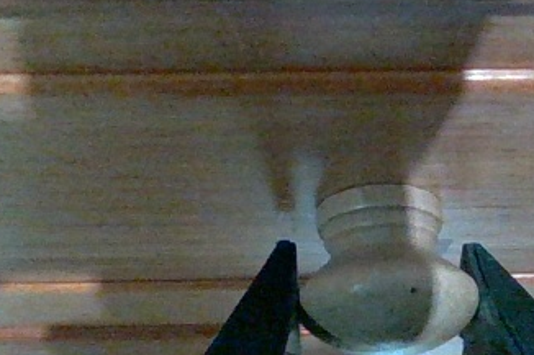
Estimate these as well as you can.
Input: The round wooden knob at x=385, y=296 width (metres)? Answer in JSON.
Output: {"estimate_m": 0.02}
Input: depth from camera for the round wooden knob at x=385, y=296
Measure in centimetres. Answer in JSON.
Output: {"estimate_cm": 8}
